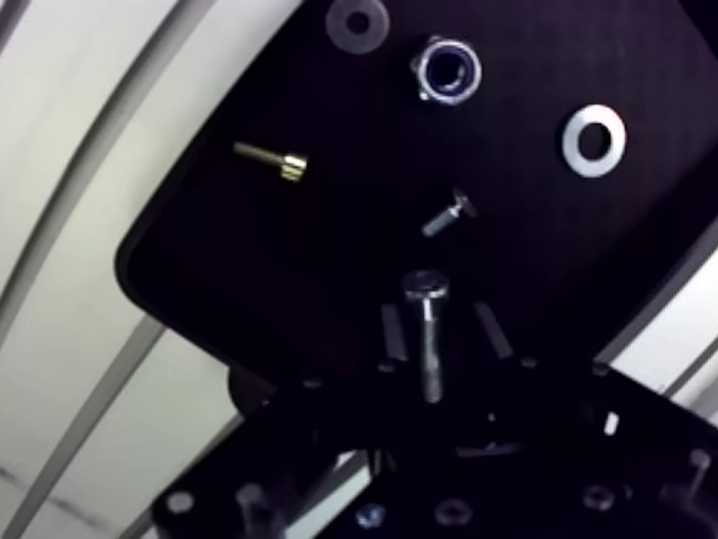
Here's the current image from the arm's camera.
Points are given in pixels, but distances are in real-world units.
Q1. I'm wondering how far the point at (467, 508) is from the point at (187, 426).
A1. About 0.150 meters, straight-line.

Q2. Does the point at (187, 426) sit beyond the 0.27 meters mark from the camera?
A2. No

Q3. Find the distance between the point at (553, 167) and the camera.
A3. Maybe 0.168 meters.

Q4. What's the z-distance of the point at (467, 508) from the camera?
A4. 0.081 meters.

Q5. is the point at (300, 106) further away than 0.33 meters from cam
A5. No

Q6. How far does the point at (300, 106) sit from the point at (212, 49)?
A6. About 0.031 meters, straight-line.

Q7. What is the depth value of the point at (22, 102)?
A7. I'd say 0.143 meters.

